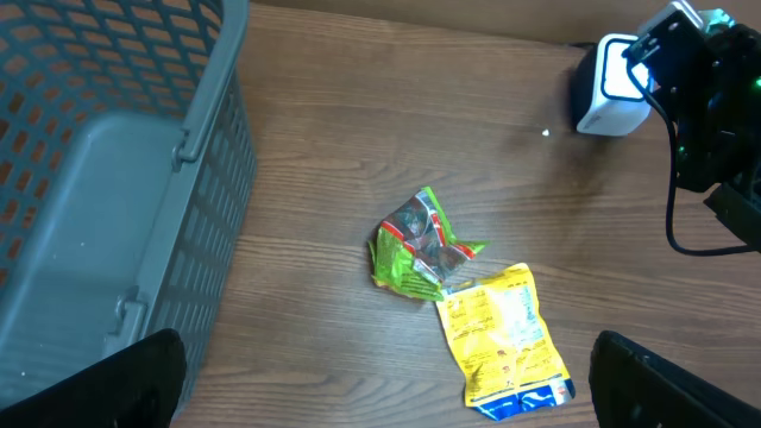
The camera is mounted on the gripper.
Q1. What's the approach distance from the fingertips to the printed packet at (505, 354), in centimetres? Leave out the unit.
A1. 28.2

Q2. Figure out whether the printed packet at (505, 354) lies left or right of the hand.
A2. right

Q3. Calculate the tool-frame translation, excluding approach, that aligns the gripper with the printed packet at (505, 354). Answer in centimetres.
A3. 15.3 right / 29.4 down

